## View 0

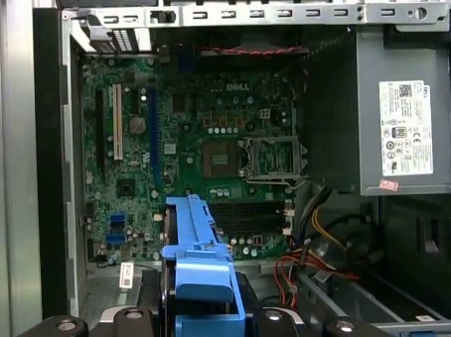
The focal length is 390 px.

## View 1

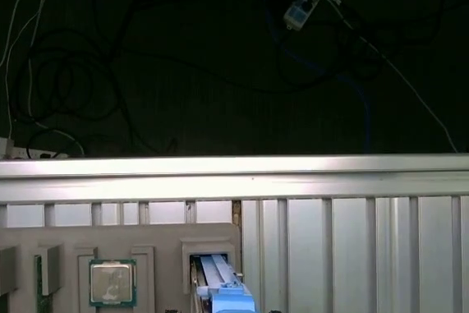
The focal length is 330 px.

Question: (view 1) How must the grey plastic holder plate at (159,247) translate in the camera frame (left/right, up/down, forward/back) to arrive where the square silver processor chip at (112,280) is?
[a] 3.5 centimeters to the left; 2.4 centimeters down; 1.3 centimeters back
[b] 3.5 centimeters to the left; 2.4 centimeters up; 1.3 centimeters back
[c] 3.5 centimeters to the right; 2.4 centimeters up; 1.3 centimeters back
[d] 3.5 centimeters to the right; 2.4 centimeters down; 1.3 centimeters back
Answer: a

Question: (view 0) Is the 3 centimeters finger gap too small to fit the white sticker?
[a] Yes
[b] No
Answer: a

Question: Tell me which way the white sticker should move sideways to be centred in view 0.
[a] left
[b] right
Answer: a

